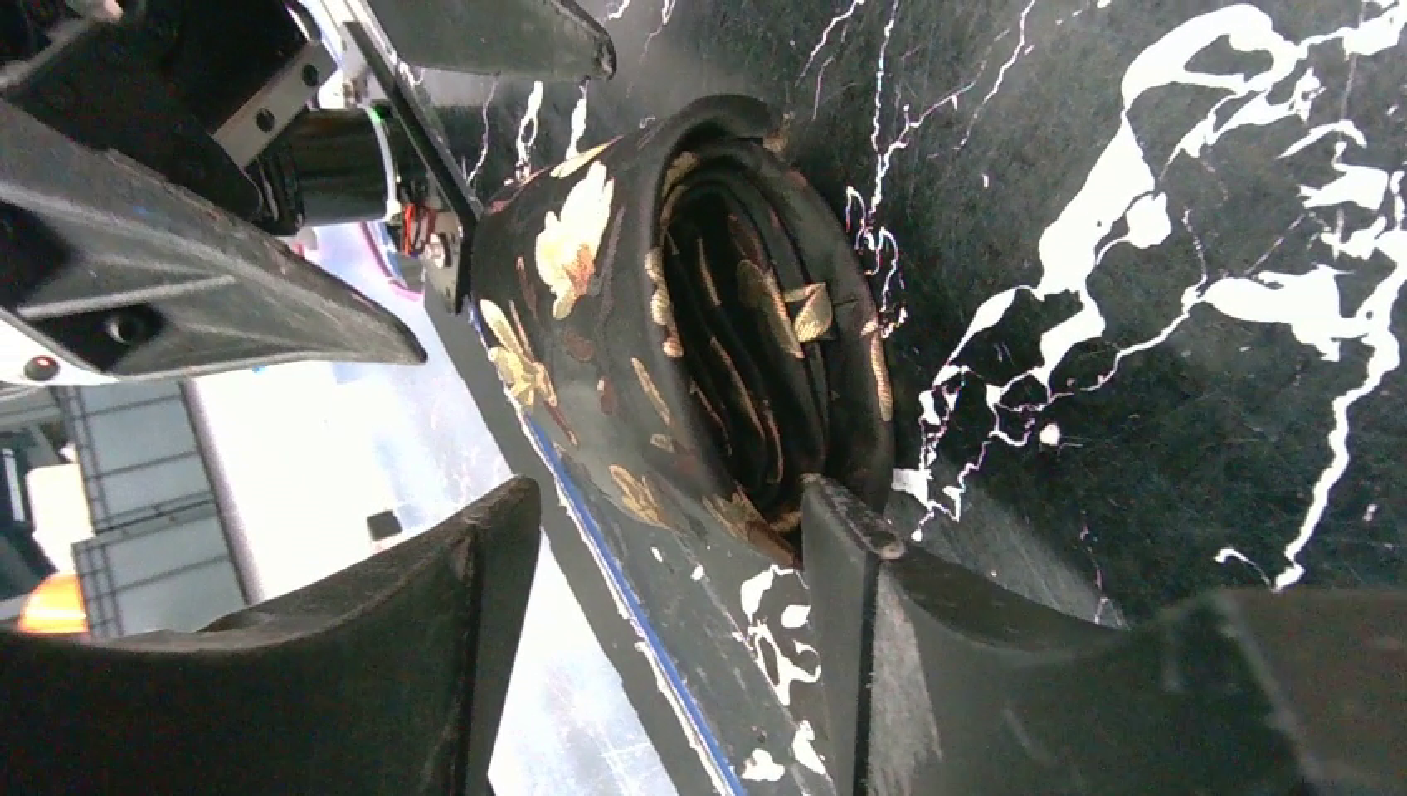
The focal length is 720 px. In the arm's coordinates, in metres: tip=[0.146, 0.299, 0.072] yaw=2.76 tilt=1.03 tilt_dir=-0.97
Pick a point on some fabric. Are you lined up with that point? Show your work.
Fabric: pixel (608, 352)
Where the gripper would land if lowered vertically: (679, 486)
Error right in the picture ≈ -0.012 m
Error up in the picture ≈ 0.027 m
Picture right, in the arm's axes = (cos(yaw), sin(yaw)) = (cos(2.76), sin(2.76)) = (-0.928, 0.372)
Picture up, in the arm's axes = (-sin(yaw), cos(yaw)) = (-0.372, -0.928)
Move = error right × picture right + error up × picture up = -0.012 × (-0.928, 0.372) + 0.027 × (-0.372, -0.928) = (0.001, -0.030) m
Target = tip + move = (0.146, 0.299) + (0.001, -0.030) = (0.147, 0.269) m
Length of the move = √(0.001² + (-0.030)²) = 0.030 m
Lined up (within 0.02 m)? 0.030 ≥ 0.02, so no
